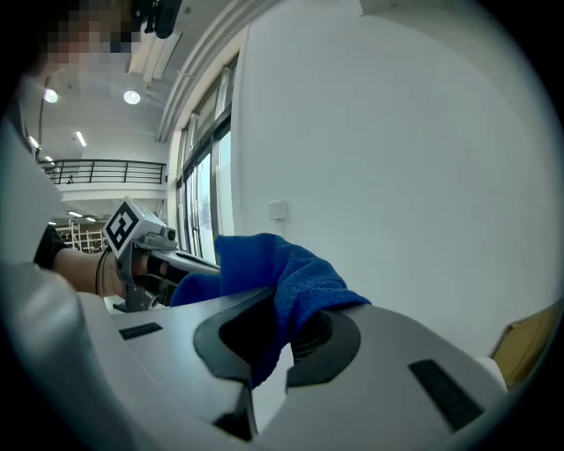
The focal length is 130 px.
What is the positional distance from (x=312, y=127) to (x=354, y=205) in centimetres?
37.5

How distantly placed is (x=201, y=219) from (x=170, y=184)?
244.4 centimetres

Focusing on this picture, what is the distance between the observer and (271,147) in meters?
0.635

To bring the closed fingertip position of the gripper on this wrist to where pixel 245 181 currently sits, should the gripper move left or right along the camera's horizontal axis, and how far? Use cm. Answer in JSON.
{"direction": "left", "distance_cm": 21.3}

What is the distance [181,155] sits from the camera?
3.318m

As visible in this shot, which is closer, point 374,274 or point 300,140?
point 374,274

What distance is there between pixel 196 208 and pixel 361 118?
2612 mm

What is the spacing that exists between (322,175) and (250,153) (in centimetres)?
48.3

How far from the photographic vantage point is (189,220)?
261.3 centimetres

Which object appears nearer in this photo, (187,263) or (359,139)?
(187,263)

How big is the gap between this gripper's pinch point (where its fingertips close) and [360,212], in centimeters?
41.7

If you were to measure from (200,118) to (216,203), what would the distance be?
2779 mm

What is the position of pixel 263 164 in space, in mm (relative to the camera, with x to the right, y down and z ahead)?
(-101, -310, 678)

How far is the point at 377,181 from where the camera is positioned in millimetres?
369

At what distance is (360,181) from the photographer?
0.402m

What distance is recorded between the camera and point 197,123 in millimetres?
2646

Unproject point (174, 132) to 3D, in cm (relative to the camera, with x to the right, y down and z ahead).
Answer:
(-353.3, -292.7, 313.3)

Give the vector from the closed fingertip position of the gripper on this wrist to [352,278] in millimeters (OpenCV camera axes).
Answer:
(265, 158, 327)

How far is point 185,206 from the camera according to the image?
8.890ft

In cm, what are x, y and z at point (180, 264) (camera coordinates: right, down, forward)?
(-12.5, 5.3, 13.5)

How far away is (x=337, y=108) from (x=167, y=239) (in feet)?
2.209

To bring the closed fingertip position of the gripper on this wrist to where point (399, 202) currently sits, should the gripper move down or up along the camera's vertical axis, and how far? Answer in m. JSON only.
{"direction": "up", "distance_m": 0.114}

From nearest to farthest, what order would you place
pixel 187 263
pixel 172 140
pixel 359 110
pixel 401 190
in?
pixel 187 263
pixel 401 190
pixel 359 110
pixel 172 140

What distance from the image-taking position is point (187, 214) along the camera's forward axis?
2.677 meters

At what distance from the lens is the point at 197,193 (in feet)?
7.061

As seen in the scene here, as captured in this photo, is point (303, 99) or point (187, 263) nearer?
point (187, 263)

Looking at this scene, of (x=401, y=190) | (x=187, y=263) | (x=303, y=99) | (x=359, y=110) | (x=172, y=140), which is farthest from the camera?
(x=172, y=140)
